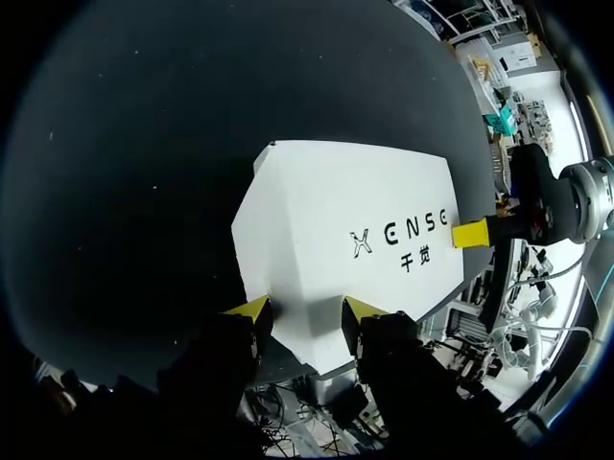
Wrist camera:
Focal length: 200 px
lens-to-box @ (345, 239) distance - 11.0 cm
depth reading for the spot at (153, 269) - 10.8 cm
the spot at (254, 297) depth - 12.9 cm
distance the box @ (345, 239) to the spot at (255, 101) - 12.3 cm
